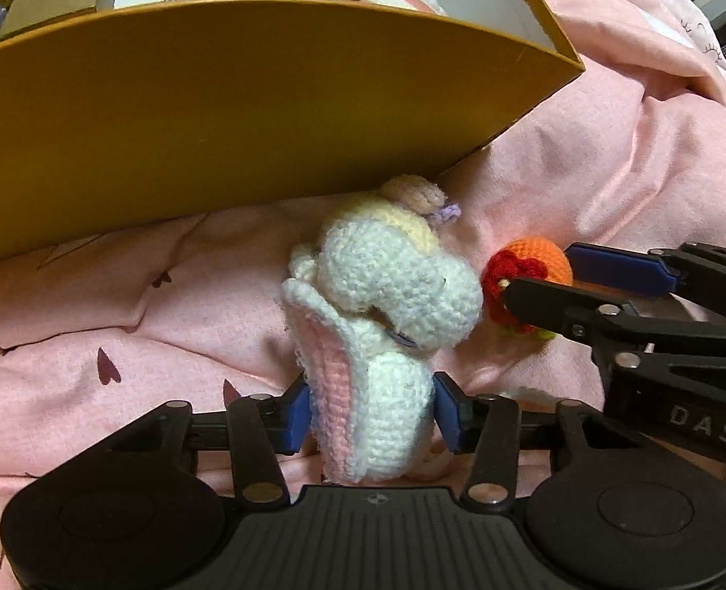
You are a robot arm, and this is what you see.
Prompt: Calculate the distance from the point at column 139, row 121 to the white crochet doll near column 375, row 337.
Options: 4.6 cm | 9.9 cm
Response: 9.9 cm

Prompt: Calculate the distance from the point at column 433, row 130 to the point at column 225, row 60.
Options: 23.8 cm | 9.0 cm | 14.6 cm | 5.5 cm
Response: 9.0 cm

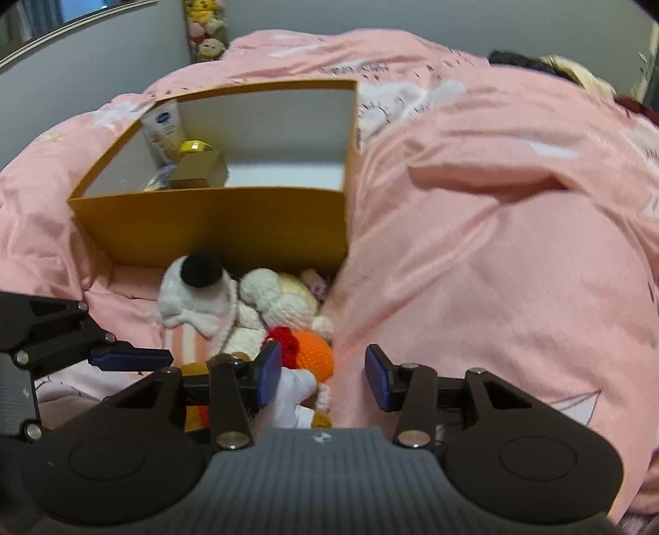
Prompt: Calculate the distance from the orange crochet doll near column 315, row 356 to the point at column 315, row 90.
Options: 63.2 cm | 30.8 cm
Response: 30.8 cm

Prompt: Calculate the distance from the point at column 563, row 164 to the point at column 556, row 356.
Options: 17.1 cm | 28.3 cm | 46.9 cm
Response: 17.1 cm

